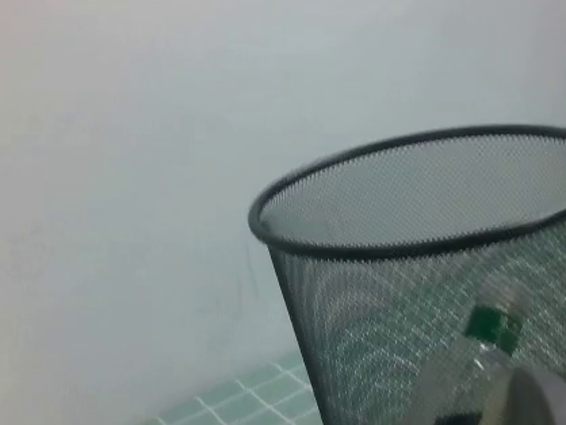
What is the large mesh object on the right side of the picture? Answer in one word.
Wastebasket

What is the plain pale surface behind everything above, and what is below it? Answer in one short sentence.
A pale wall is above a light green surface with white grid lines.

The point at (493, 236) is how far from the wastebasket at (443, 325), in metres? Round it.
0.09

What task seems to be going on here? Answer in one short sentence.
A plastic bottle seems to be getting thrown away.

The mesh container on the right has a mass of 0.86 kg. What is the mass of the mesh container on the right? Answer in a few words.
0.86 kg

